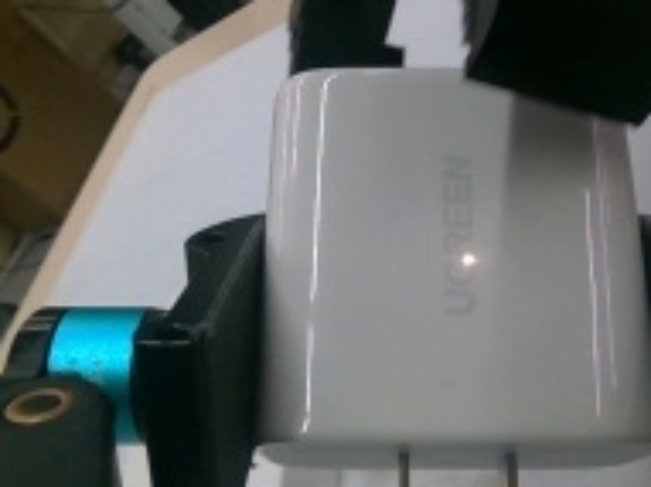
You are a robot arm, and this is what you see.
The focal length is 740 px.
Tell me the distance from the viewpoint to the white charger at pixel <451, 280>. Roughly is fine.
Approx. 0.08 m.
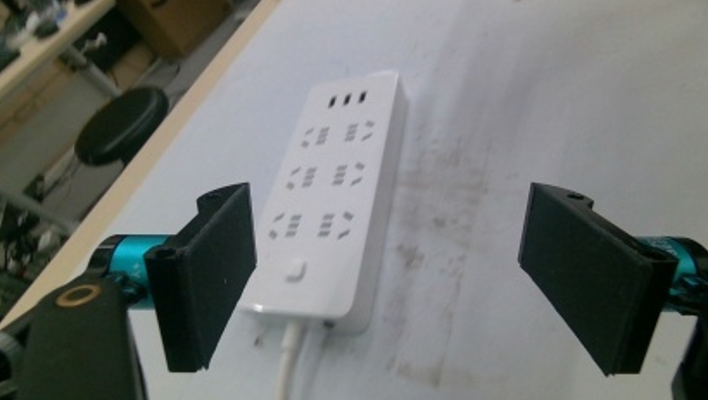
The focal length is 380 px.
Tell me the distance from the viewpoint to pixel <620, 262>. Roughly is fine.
Approx. 0.07 m.
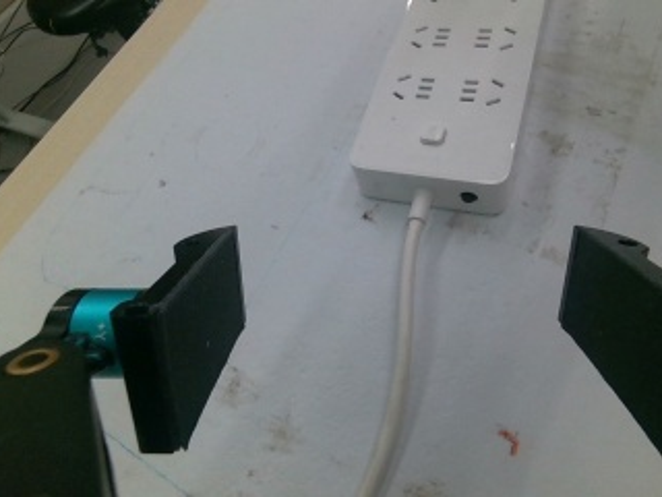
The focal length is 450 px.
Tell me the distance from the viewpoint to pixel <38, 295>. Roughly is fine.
Approx. 0.31 m.
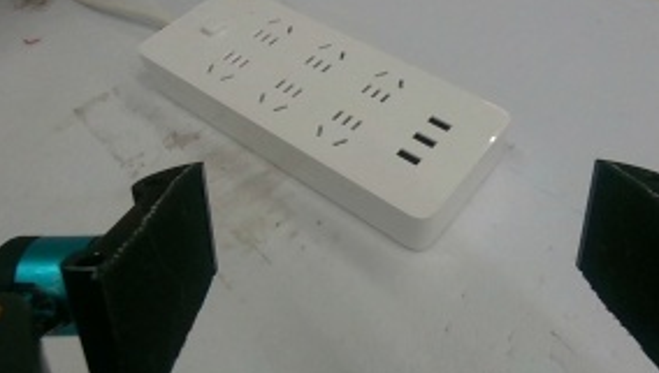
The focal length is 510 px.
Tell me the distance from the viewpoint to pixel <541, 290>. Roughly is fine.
Approx. 0.23 m.
